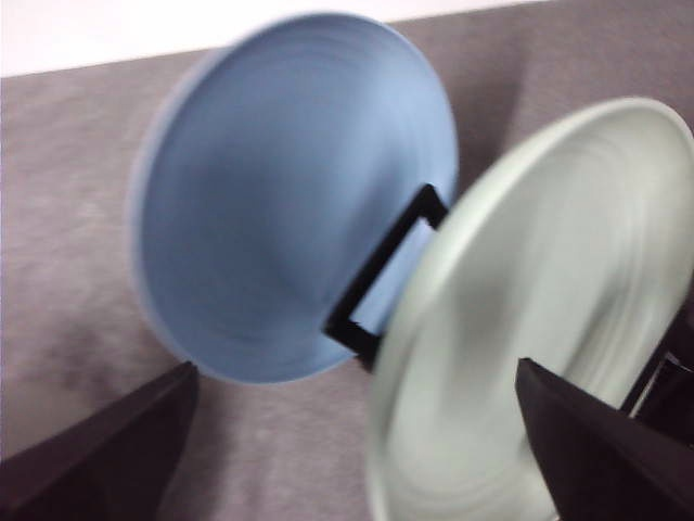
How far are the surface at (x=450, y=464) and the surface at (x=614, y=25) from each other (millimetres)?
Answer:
Approximately 337 mm
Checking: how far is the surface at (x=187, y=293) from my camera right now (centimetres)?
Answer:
Approximately 23.9 cm
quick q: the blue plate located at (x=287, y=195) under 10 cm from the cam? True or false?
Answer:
False
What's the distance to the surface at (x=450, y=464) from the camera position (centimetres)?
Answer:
Approximately 19.6 cm
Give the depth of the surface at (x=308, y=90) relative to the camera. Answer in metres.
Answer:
Approximately 0.252 m
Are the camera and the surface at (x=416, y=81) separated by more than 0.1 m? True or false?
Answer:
True
